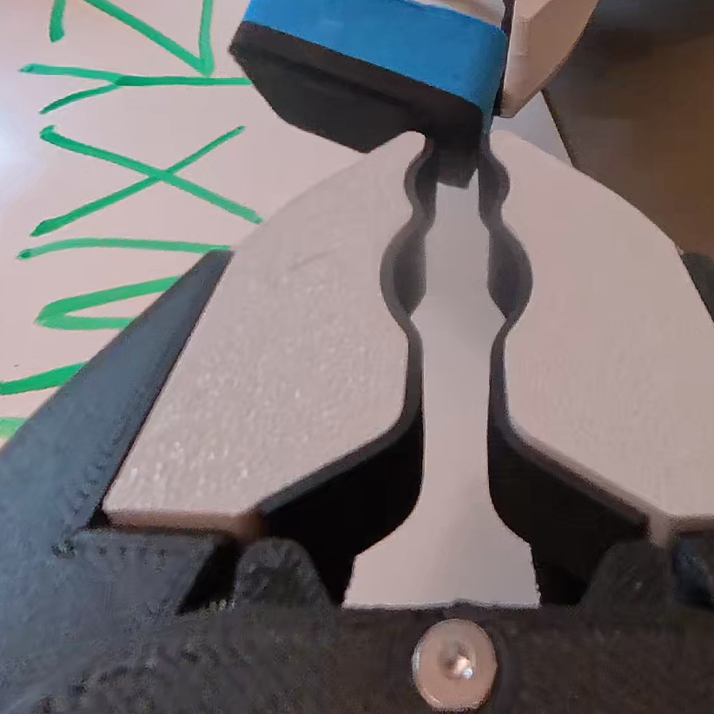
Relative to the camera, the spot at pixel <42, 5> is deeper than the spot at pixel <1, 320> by five centimetres.
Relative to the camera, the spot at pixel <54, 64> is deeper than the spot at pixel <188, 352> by eighteen centimetres.
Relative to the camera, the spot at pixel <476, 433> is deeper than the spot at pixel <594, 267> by eleven centimetres.
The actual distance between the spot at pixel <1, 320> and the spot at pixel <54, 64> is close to eleven centimetres.
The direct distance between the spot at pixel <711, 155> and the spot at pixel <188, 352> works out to twenty-three centimetres.
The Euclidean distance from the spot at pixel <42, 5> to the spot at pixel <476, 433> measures twenty-four centimetres.
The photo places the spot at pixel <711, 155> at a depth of twenty-four centimetres.
